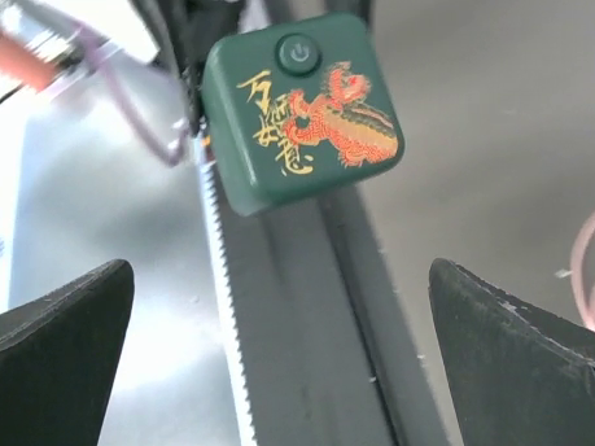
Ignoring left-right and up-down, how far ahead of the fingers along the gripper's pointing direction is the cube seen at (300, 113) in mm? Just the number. 46
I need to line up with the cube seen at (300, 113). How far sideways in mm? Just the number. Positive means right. +6
